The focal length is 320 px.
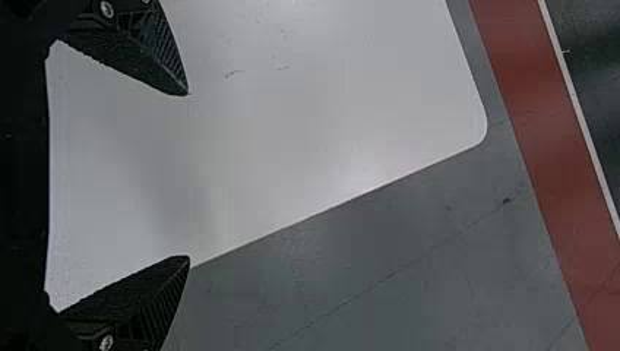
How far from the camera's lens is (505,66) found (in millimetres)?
1966

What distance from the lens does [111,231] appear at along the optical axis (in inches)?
8.44

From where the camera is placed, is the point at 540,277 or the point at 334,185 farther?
the point at 540,277

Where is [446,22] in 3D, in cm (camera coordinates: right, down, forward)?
(17.5, -20.0, 41.7)

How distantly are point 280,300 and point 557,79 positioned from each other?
2.476 metres

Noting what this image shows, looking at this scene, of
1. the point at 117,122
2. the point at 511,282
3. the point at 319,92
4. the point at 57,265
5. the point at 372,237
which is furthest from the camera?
the point at 511,282

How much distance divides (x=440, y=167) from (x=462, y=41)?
80.1 centimetres

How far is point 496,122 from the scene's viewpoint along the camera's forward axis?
1.822 m

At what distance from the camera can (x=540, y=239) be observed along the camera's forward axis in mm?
1841

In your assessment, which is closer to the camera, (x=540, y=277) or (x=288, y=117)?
(x=288, y=117)

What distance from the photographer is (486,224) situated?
163.5 cm

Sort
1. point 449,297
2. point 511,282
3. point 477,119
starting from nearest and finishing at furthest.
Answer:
point 477,119, point 449,297, point 511,282

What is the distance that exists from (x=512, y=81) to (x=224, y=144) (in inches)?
87.85

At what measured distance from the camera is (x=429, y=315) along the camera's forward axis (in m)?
1.378

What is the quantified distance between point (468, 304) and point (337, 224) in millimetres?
813

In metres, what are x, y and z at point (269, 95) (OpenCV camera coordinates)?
(-0.040, -0.070, 0.284)

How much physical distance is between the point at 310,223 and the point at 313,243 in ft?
0.250

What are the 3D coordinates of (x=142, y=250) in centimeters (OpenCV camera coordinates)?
(-12.0, 5.4, 22.1)

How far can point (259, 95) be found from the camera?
0.280 meters

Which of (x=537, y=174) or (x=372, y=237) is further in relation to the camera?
(x=537, y=174)

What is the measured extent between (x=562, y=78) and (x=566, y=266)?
1352mm

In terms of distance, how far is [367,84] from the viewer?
338 mm

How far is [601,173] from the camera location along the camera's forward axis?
233.9 cm
